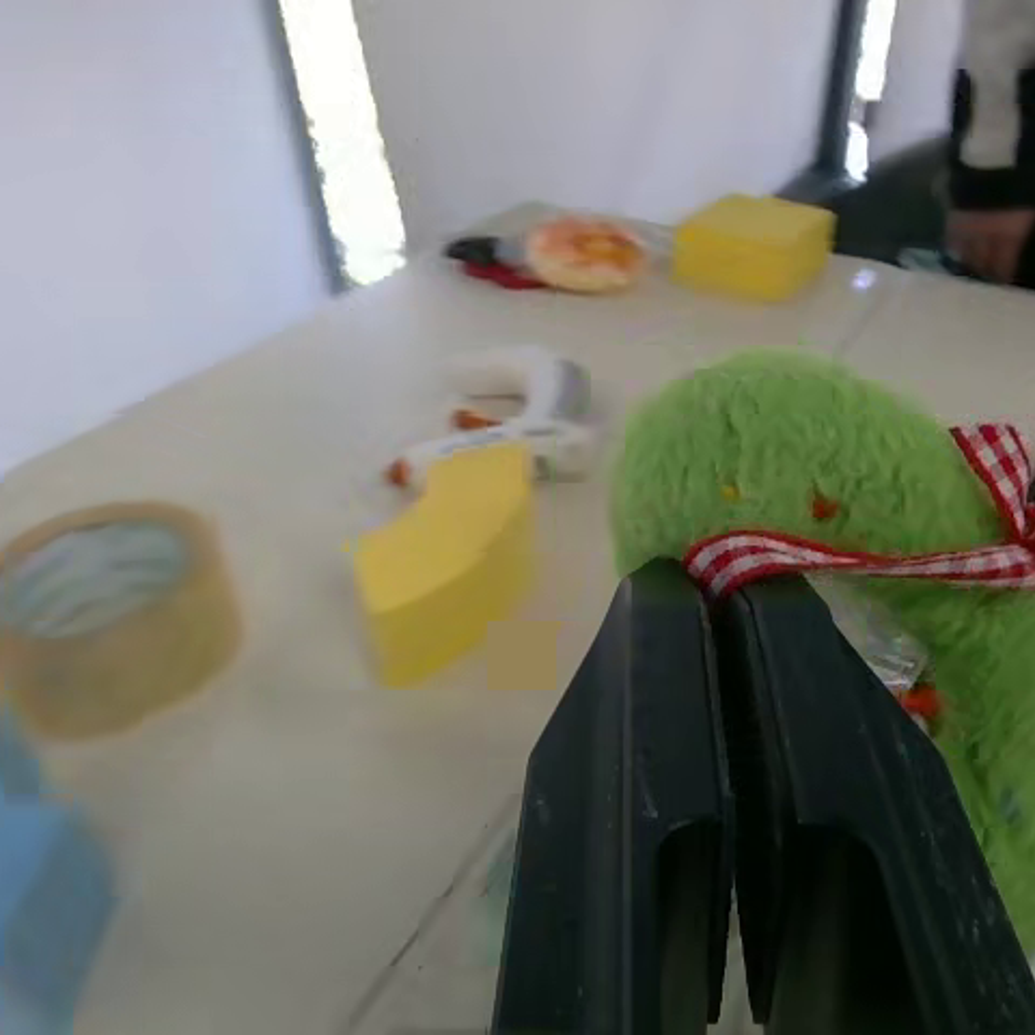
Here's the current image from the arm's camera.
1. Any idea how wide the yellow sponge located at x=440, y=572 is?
6.4 centimeters
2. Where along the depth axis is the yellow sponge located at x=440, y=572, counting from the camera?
35.8 centimeters
